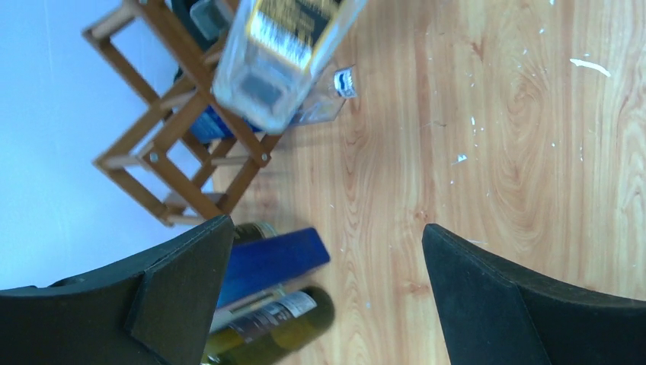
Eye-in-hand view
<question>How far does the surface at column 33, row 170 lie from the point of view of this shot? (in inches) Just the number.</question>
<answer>17.9</answer>
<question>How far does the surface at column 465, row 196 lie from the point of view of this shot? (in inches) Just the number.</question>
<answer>14.3</answer>
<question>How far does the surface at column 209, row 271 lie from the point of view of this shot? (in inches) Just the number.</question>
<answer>4.9</answer>
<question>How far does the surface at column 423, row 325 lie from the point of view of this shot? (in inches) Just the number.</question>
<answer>15.9</answer>
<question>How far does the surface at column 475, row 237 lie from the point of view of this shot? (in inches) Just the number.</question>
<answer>14.2</answer>
